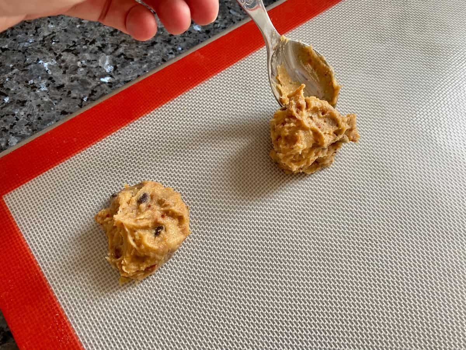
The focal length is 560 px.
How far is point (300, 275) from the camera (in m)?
0.27
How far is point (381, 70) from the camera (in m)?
0.32
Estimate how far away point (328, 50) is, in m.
0.32
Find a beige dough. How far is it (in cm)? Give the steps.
Location: (143, 228)
Opposite edges: (120, 280), (163, 186)
Apparent size = √((163 - 120)² + (280 - 186)²) = 103 px
Actual size ≈ 4.8 cm
Depth = focal length × actual size / apparent size = 560 × 4.8 / 103 = 26.1 cm
